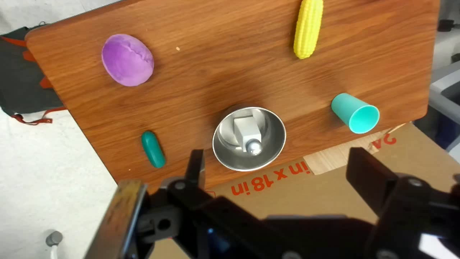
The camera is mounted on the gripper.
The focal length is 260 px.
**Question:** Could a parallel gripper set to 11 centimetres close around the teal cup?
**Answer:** Yep

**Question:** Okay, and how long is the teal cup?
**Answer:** About 7.8 centimetres

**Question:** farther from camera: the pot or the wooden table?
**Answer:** The pot

